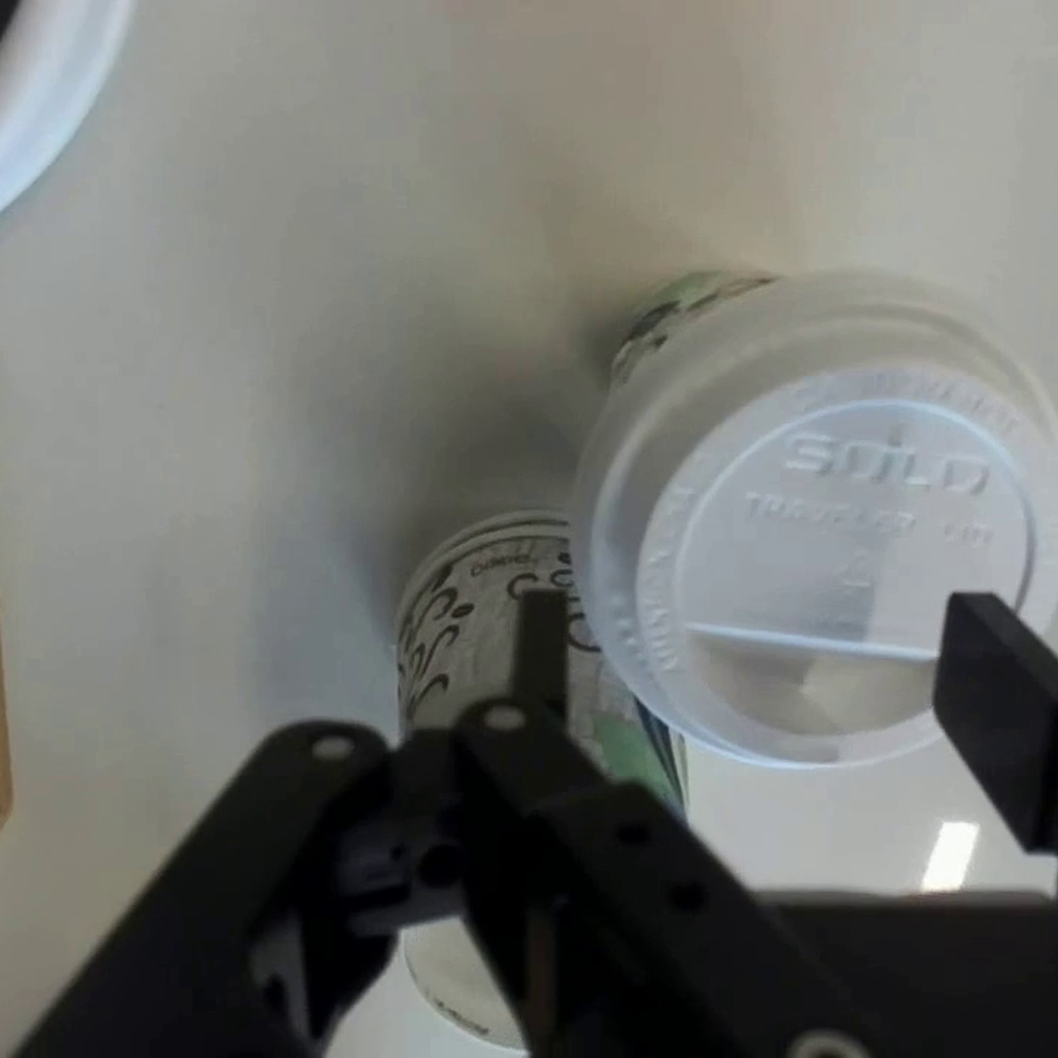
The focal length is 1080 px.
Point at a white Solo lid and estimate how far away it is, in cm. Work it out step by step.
Location: (822, 475)
Opposite edges: (641, 698), (991, 344)
Apparent size = √((991 - 641)² + (698 - 344)²) = 498 px
Actual size ≈ 8.3 cm
Depth = focal length · actual size / apparent size = 1080 · 8.3 / 498 = 18.0 cm
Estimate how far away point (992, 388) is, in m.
0.17
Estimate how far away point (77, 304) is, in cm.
29.0
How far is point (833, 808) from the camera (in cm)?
35.8
